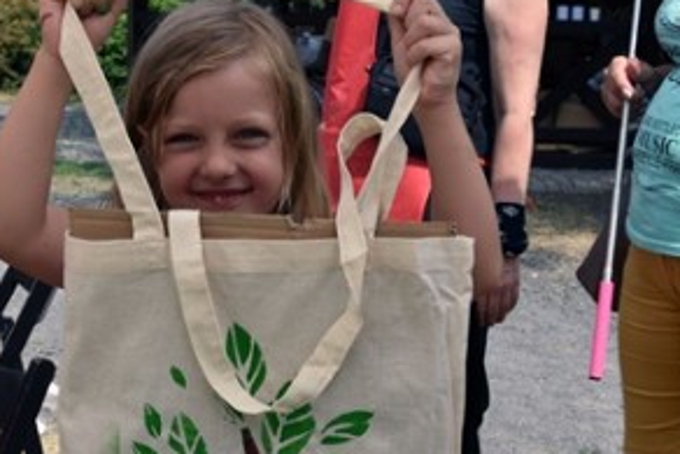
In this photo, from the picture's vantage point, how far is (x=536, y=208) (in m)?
10.1

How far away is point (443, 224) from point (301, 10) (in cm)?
1256

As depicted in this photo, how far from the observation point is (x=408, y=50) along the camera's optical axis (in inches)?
63.7

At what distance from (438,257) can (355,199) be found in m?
0.11

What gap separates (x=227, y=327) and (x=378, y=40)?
1.58 m

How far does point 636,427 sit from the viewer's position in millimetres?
2587

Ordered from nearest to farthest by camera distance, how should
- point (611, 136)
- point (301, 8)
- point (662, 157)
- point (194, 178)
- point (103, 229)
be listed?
point (103, 229), point (194, 178), point (662, 157), point (611, 136), point (301, 8)

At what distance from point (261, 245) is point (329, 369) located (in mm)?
145

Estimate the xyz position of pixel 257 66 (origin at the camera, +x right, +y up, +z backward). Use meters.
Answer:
(-0.12, 0.23, -1.91)

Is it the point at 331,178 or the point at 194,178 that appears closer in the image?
the point at 194,178

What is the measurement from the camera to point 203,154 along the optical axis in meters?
1.89

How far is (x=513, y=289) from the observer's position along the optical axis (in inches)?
116

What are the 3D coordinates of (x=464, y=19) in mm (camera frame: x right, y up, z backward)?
(258, 430, -2824)

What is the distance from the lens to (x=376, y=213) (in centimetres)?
142

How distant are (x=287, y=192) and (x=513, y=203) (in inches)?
39.3

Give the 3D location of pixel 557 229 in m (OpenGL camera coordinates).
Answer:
(1.49, -0.02, -9.35)

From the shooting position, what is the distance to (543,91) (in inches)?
503

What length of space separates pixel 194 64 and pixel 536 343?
4.72 meters

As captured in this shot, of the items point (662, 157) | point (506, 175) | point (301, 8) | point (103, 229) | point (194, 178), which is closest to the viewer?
point (103, 229)

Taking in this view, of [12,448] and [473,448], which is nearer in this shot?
[12,448]

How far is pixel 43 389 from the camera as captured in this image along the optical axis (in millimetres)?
2174

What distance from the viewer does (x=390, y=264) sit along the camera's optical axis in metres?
1.42

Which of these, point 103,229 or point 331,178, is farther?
point 331,178
